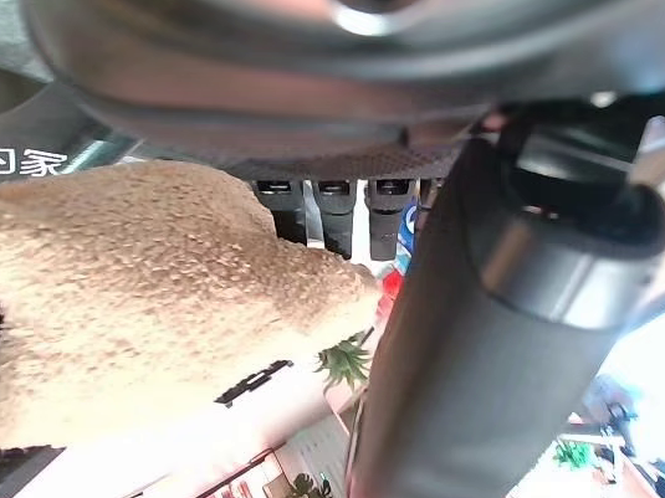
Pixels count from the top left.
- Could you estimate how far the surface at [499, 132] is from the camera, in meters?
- 0.059 m.
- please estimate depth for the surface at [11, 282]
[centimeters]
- 8.2 cm.
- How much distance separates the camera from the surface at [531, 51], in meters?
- 0.047 m.
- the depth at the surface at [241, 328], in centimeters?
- 10.6 cm.
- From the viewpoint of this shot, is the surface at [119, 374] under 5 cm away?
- No.
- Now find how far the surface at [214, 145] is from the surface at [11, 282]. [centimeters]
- 5.5 cm.
